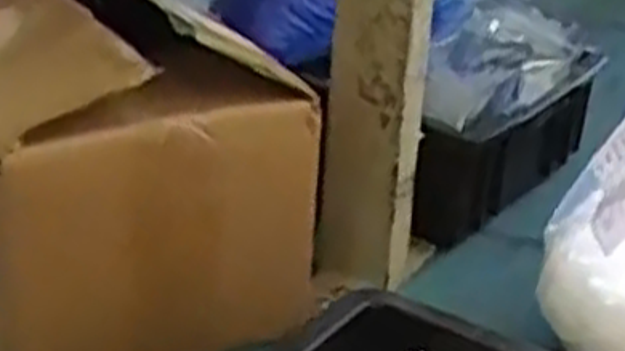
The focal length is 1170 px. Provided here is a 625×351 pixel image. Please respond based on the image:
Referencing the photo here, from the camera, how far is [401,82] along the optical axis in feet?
2.094

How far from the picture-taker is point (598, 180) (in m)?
0.636

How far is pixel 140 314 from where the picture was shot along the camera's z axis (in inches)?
23.36

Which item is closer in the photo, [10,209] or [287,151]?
[10,209]

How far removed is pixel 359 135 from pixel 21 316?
0.696 ft

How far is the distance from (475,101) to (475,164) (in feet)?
0.160

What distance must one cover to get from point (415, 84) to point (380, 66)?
0.023 m

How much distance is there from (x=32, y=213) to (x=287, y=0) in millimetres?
304

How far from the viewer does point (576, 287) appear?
1.961ft

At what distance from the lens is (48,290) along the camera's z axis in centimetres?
56.0

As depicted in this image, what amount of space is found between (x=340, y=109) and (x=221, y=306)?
5.16 inches

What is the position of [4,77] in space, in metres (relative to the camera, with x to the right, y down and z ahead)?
(-0.157, -0.050, 0.605)

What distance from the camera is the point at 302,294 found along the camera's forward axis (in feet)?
2.201

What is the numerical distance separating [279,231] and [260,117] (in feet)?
0.271

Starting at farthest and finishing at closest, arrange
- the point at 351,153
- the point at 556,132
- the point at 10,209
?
1. the point at 556,132
2. the point at 351,153
3. the point at 10,209

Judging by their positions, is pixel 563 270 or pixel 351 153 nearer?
pixel 563 270

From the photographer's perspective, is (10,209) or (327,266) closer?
(10,209)

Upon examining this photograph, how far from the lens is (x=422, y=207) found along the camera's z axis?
0.736 metres

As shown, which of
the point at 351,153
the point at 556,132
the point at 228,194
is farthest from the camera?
the point at 556,132

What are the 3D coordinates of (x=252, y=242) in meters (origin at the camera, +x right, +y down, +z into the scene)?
(-0.032, 0.036, 0.627)

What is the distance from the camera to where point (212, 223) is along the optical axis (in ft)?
1.972

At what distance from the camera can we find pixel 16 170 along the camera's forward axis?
527 millimetres

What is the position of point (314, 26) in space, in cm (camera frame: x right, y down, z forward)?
(0.2, -9.9, 77.8)
